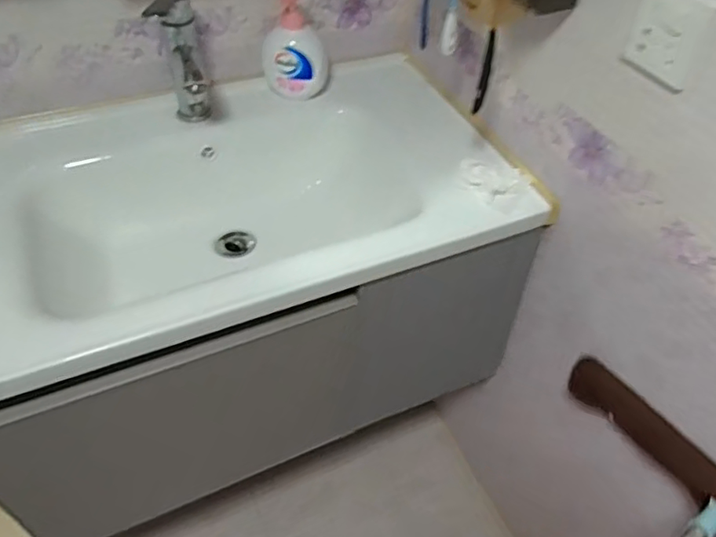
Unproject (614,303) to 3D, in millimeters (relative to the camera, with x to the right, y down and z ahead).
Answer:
(342, 46, 759)

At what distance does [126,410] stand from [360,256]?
63.5 cm

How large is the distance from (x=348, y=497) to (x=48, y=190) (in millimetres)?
937

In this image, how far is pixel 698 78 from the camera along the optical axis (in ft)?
1.78

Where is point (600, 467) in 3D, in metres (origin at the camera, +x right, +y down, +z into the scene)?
(0.379, 0.309, 0.899)

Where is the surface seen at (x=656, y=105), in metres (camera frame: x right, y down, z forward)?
(0.320, -0.175, 0.602)

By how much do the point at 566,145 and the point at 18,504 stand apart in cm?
104.4

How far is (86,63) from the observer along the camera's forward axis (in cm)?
86.0

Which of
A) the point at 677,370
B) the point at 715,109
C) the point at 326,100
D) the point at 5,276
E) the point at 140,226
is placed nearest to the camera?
the point at 715,109

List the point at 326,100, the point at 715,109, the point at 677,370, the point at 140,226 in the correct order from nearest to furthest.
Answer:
1. the point at 715,109
2. the point at 677,370
3. the point at 140,226
4. the point at 326,100

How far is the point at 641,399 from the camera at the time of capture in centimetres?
74.8

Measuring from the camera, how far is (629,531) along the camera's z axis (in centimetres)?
88.9

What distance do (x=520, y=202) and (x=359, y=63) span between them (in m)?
0.43

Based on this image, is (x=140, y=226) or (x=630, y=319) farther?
(x=140, y=226)

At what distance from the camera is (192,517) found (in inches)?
49.35

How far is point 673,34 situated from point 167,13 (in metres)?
0.62

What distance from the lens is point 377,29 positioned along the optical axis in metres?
1.01

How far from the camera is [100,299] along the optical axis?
838 mm

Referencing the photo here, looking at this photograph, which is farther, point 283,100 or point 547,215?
point 283,100

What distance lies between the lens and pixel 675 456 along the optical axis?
0.69 m

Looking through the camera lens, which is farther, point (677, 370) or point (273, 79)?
point (273, 79)

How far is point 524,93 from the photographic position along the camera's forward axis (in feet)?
2.63

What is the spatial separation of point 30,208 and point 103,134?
158mm
